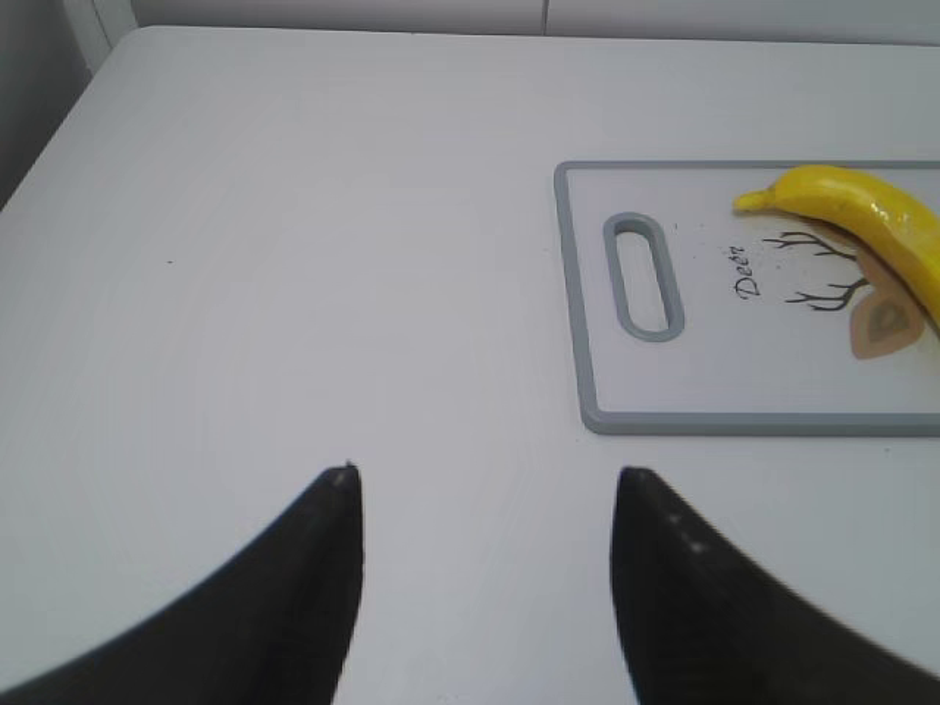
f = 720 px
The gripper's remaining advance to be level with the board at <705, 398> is 263 mm.
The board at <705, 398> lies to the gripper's right.
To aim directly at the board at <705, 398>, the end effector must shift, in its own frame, down.
